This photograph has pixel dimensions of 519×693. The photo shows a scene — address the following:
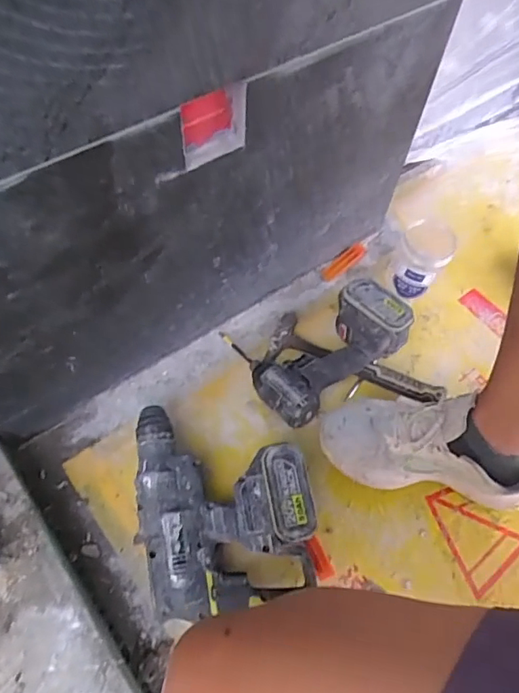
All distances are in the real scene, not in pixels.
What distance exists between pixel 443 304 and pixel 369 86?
375 mm

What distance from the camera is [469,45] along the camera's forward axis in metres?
0.769

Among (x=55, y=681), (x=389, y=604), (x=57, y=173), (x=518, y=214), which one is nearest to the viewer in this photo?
(x=389, y=604)

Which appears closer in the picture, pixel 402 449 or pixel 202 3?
pixel 202 3

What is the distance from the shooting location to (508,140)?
996 millimetres

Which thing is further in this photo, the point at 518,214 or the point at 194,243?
the point at 518,214

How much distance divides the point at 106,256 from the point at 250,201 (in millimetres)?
189

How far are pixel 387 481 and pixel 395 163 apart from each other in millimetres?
455

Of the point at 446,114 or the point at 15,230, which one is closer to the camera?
the point at 15,230

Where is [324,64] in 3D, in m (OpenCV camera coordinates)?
(0.066, -0.284, 0.506)

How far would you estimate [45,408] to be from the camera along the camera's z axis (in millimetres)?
643

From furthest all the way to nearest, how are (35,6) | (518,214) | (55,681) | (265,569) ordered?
(518,214), (265,569), (55,681), (35,6)

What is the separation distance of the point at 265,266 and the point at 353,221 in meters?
0.176

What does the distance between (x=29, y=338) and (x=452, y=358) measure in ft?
1.938

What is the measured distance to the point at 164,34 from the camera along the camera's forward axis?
37.9 centimetres

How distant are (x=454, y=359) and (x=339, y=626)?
0.527 meters

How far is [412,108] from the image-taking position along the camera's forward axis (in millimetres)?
660

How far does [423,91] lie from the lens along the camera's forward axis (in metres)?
0.644

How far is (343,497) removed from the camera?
2.167 feet

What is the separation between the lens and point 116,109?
0.399m

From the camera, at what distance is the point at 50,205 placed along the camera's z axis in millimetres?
425

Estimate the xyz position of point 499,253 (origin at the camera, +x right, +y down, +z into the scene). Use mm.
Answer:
(415, -161, 867)

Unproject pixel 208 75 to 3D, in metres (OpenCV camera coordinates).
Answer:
(-0.044, -0.231, 0.427)
